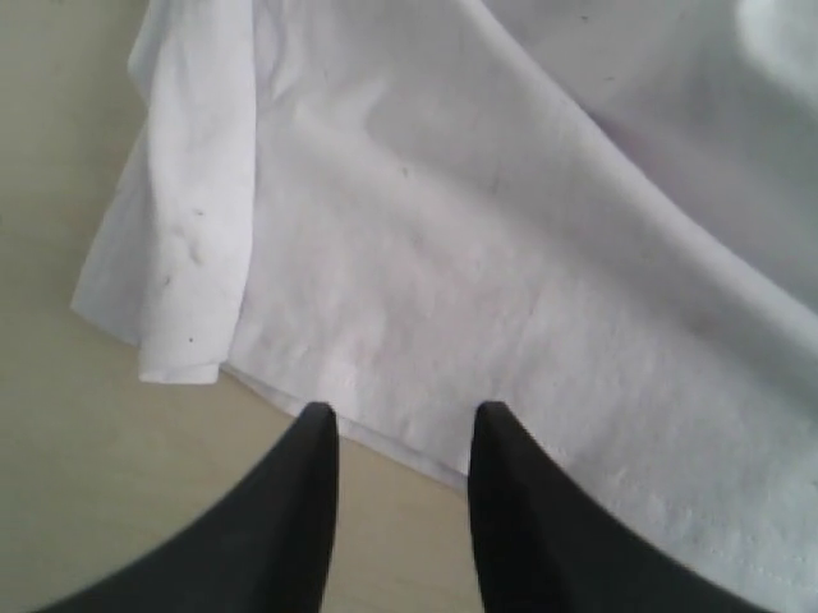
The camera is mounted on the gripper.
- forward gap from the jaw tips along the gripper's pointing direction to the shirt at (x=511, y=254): 10.7 cm
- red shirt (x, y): no red shirt in view
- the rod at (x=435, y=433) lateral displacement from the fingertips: not found
